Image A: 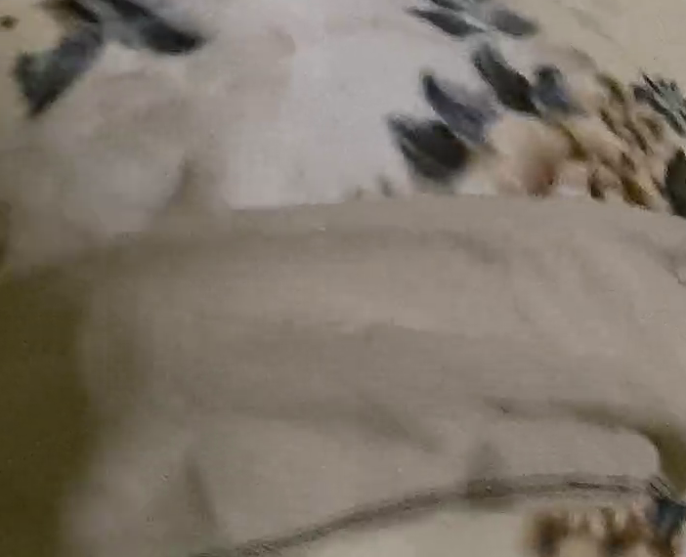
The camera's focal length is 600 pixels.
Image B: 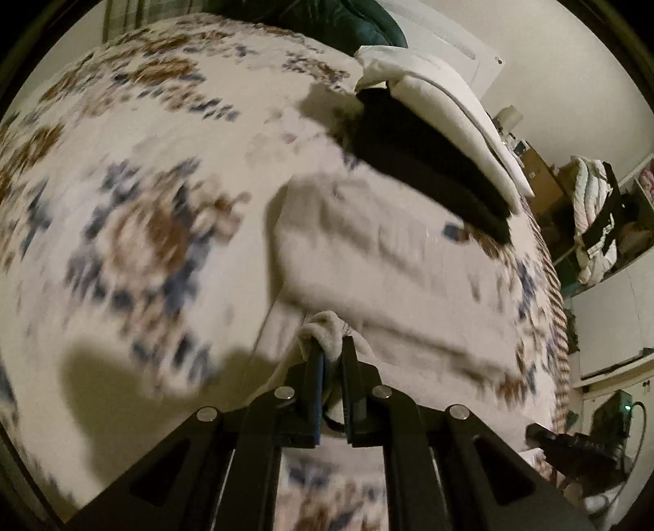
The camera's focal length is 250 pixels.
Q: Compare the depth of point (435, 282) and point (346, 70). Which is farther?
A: point (346, 70)
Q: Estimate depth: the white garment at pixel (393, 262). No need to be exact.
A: approx. 26 centimeters
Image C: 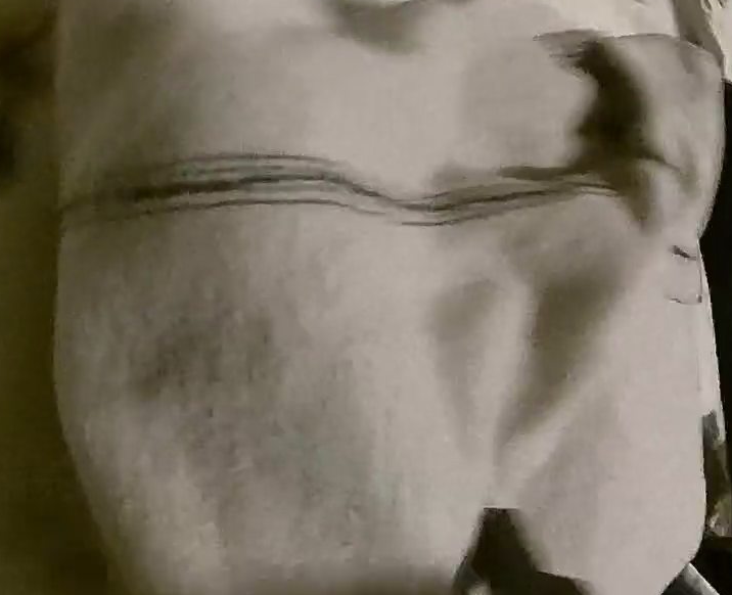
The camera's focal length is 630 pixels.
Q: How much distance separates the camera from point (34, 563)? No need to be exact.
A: approx. 9 centimeters
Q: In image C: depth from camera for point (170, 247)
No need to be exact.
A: approx. 9 centimeters
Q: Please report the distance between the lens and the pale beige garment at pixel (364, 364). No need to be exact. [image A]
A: approx. 13 centimeters
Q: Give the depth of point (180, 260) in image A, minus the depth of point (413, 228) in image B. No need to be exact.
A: -16 centimeters
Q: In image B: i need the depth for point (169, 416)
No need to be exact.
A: approx. 14 centimeters
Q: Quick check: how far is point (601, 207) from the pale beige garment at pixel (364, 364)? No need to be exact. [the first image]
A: approx. 8 centimeters
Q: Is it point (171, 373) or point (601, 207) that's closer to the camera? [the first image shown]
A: point (171, 373)
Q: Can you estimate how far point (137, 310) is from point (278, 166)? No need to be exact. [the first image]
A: approx. 5 centimeters
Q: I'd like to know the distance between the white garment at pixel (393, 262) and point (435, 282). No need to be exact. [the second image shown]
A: approx. 6 centimeters
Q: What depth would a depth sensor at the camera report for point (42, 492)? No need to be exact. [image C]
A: approx. 9 centimeters
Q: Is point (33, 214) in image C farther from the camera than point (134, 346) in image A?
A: no
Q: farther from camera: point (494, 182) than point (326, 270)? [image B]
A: yes
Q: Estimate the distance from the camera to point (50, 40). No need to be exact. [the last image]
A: approx. 10 centimeters
